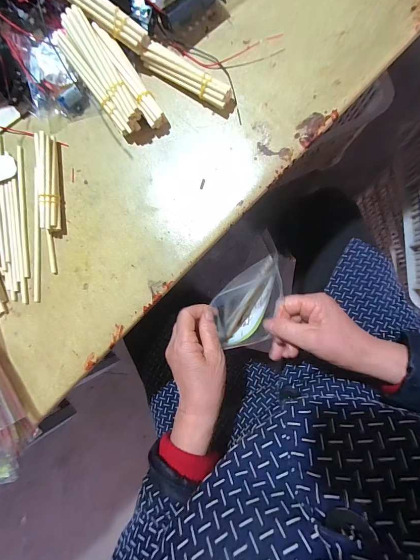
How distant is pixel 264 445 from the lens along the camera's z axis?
20.7 cm

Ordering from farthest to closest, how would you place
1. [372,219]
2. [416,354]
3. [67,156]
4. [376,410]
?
[372,219] → [67,156] → [416,354] → [376,410]

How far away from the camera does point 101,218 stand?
315mm

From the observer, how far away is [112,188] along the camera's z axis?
1.032 ft

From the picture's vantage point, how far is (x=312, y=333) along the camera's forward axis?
0.296m

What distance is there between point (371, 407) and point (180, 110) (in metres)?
0.316

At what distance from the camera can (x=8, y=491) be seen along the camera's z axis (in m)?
1.078

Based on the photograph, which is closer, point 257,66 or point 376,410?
point 376,410

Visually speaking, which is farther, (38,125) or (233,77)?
(38,125)

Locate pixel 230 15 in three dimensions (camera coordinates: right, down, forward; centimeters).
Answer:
(2.0, -26.1, 29.4)

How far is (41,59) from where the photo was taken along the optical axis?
0.971 feet

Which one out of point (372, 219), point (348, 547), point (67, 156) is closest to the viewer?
point (348, 547)

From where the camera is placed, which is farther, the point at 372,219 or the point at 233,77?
the point at 372,219

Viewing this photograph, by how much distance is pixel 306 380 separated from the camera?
1.235ft

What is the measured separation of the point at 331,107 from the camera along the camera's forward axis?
0.899 ft

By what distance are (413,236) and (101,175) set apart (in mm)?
630

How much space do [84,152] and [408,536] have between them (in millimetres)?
407

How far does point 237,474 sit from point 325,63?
0.360 meters

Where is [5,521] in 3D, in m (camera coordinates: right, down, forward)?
(-0.810, 0.958, 1.084)

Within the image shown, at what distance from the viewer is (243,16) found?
29.2cm

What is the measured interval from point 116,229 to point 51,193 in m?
0.079

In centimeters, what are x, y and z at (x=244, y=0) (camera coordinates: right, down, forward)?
(3.3, -27.3, 29.2)

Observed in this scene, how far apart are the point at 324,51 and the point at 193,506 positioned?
39.7cm
